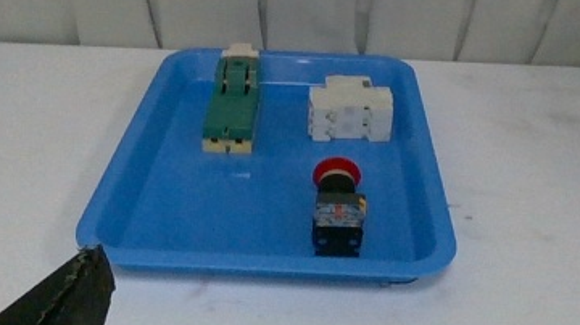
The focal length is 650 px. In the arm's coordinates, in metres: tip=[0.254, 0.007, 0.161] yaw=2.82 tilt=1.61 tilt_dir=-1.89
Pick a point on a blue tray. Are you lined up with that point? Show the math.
Blue tray: pixel (176, 208)
Spot straight below the gripper: below the picture
Error right in the picture ~ -0.100 m
Error up in the picture ~ 0.344 m
Picture right, in the arm's axes = (cos(yaw), sin(yaw)) = (cos(2.82), sin(2.82)) = (-0.949, 0.316)
Picture up, in the arm's axes = (-sin(yaw), cos(yaw)) = (-0.316, -0.949)
Move = error right * picture right + error up * picture up = -0.100 * (-0.949, 0.316) + 0.344 * (-0.316, -0.949) = (-0.014, -0.358) m
New position = tip + move = (0.254, 0.007) + (-0.014, -0.358) = (0.240, -0.351) m
Length of the move = sqrt((-0.014)**2 + (-0.358)**2) = 0.358 m
Lined up (within 0.02 m)? 0.358 >= 0.02, so no
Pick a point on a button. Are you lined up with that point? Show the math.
Button: pixel (337, 205)
Spot straight below the gripper: below the picture
Error right in the picture ~ 0.026 m
Error up in the picture ~ 0.311 m
Picture right, in the arm's axes = (cos(yaw), sin(yaw)) = (cos(2.82), sin(2.82)) = (-0.949, 0.316)
Picture up, in the arm's axes = (-sin(yaw), cos(yaw)) = (-0.316, -0.949)
Move = error right * picture right + error up * picture up = 0.026 * (-0.949, 0.316) + 0.311 * (-0.316, -0.949) = (-0.123, -0.287) m
New position = tip + move = (0.254, 0.007) + (-0.123, -0.287) = (0.131, -0.280) m
Length of the move = sqrt((-0.123)**2 + (-0.287)**2) = 0.312 m
Lined up (within 0.02 m)? 0.312 >= 0.02, so no
